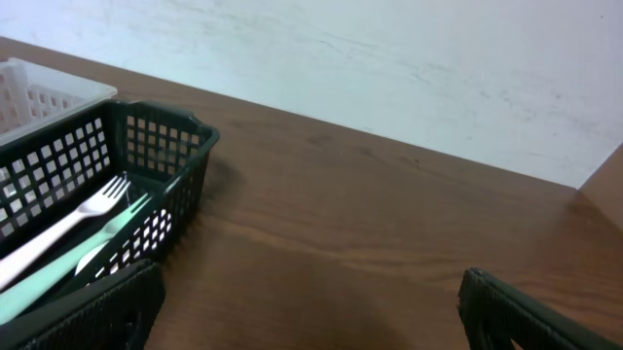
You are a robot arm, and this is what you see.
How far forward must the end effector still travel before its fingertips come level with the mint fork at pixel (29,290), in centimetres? 9.7 cm.
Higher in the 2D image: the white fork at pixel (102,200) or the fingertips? The white fork at pixel (102,200).
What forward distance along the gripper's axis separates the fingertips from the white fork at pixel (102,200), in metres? 0.203 m.
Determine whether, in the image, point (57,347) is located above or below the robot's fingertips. Below.
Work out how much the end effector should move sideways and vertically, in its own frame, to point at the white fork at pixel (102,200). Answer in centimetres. Left 20.9 cm, down 8.5 cm.
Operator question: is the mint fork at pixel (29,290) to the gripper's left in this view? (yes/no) Yes.
